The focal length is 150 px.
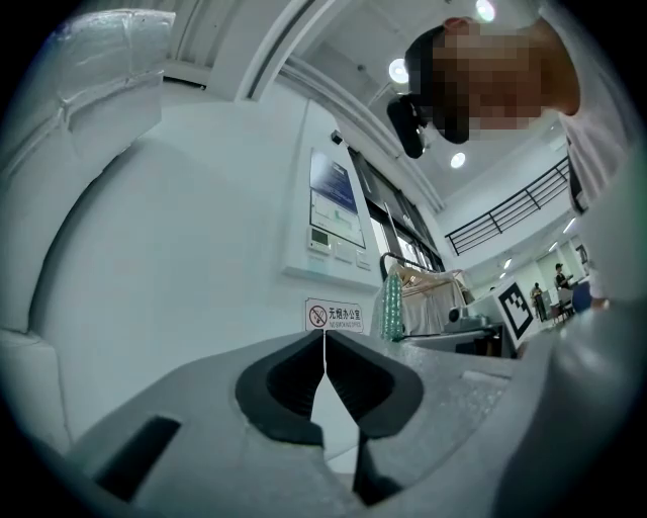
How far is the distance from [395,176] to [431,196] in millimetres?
1751

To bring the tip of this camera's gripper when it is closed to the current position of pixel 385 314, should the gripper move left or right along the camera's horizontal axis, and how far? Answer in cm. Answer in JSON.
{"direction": "right", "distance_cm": 4.5}

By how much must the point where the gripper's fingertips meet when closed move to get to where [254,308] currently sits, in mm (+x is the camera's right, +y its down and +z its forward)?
(-181, 73, 237)

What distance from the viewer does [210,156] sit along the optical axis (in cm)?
42.3

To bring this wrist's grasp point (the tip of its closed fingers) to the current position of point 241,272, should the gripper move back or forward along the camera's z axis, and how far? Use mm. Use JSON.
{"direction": "forward", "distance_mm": 252}

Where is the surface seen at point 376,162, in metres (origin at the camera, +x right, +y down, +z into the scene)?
(1.276, -2.315, 3.276)

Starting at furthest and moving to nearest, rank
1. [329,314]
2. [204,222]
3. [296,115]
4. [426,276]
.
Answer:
[296,115], [426,276], [329,314], [204,222]

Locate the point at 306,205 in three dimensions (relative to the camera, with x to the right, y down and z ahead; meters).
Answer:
(-0.067, -0.195, 0.562)

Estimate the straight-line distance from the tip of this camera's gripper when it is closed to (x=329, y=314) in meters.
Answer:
0.380

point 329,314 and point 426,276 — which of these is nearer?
point 329,314

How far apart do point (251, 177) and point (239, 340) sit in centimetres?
53.6

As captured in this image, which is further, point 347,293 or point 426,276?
point 426,276

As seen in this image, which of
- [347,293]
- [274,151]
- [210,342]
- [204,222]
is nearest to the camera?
[210,342]

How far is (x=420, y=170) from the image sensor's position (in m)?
3.576

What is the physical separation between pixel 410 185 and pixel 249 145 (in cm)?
468.5

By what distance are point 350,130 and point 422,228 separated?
3.112m

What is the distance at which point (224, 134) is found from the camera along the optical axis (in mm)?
503

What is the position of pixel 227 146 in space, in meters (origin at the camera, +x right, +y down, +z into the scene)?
(-0.400, -0.461, 0.489)

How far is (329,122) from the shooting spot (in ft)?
5.362

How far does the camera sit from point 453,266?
11.014 ft

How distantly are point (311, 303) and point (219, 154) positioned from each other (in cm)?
64.4

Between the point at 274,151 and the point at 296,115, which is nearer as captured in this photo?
the point at 274,151

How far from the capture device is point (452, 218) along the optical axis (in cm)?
396.0

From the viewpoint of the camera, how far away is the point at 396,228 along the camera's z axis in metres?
2.174

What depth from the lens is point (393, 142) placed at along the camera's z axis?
9.723ft

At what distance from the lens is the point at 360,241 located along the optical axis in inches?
26.83

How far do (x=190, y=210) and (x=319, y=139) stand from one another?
115.2 cm
